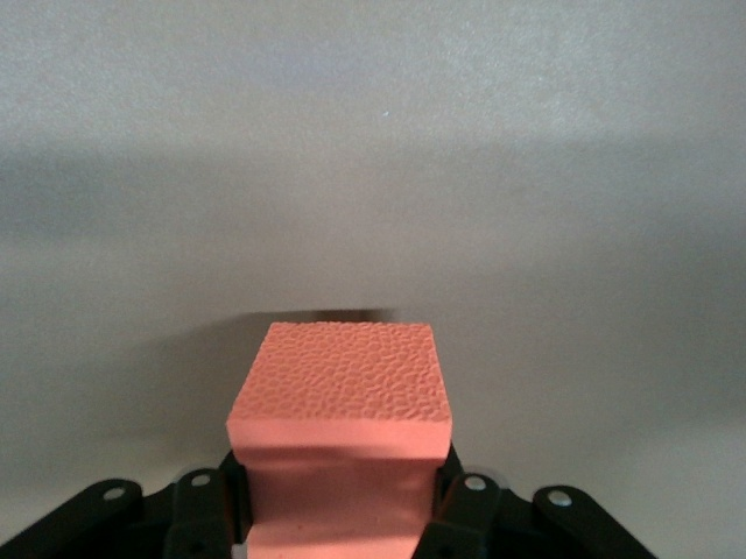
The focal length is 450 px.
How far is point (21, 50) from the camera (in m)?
0.147
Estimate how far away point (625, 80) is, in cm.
17.4
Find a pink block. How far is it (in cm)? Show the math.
Pixel: (340, 416)
Edge pixels: (231, 440), (449, 440)
Size in pixels = 449 − 231 = 218 px
True size ≈ 5.7 cm
Distance = focal length × true size / size in pixels = 450 × 5.7 / 218 = 11.8 cm
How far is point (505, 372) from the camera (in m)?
0.211
